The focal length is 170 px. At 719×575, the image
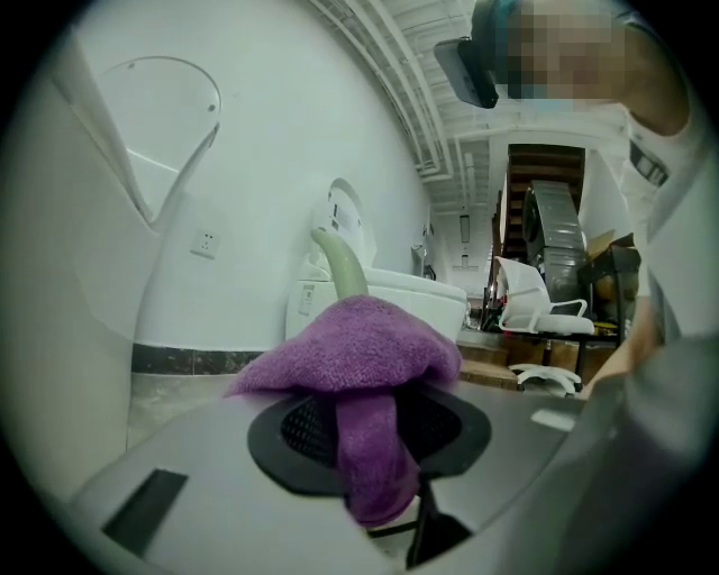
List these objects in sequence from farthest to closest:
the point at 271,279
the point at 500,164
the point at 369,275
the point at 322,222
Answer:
the point at 500,164
the point at 322,222
the point at 271,279
the point at 369,275

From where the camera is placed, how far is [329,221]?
743mm

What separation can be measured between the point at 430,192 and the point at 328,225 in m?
2.827

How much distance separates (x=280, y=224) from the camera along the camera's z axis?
657 millimetres

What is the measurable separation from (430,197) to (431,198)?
1.62 inches

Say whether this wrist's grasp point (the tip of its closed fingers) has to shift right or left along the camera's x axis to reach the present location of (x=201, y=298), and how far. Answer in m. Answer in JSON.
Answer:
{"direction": "left", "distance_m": 0.524}

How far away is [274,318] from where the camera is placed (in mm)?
657

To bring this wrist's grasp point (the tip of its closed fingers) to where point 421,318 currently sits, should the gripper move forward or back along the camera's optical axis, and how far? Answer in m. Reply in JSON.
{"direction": "forward", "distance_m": 0.298}

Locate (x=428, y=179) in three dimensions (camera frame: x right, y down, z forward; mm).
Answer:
(1056, -1645, 2275)

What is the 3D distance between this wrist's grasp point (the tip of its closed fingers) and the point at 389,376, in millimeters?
46

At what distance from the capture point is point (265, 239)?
1.999 feet

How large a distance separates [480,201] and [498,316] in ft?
7.597

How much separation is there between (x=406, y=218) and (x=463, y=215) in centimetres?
208.5

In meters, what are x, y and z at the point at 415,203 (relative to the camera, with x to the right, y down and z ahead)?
(0.737, -1.097, 2.098)

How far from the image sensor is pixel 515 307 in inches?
32.38

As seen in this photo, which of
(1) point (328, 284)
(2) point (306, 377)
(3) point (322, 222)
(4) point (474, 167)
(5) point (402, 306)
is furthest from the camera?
(4) point (474, 167)

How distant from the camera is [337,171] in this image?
2.971 ft

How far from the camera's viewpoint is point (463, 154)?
1757mm

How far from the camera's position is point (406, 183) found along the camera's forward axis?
1.816 meters

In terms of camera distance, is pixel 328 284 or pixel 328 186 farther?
pixel 328 186

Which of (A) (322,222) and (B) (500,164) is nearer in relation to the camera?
(A) (322,222)

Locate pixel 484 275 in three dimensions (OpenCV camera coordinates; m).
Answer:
(4.425, -0.336, 5.251)

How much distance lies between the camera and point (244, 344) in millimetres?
552

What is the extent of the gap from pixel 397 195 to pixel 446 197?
175.7 centimetres

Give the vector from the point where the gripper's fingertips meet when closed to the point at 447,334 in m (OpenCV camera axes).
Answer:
(0.229, 0.080, 0.312)

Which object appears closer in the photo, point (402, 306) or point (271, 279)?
point (402, 306)

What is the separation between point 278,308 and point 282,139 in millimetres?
771
